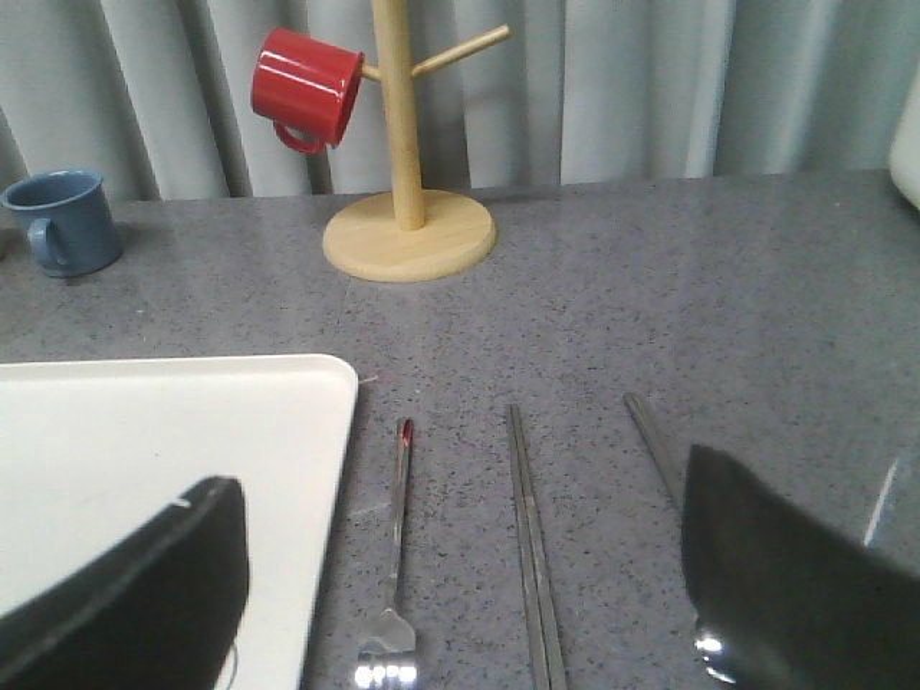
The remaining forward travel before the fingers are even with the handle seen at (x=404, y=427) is 275 mm.
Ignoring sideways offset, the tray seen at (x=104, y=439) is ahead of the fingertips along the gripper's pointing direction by 275 mm.
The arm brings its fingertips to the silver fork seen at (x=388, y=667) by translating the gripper 32 mm left, 171 mm down and 135 mm forward.
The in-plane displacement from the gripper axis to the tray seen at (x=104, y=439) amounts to 214 mm left and 140 mm down.
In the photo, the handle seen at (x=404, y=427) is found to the left of the gripper.
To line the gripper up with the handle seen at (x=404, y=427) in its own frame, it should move 35 mm left and 132 mm down.
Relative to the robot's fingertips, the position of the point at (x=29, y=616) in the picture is lower.
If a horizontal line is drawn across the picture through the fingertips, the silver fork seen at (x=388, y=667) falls below it.
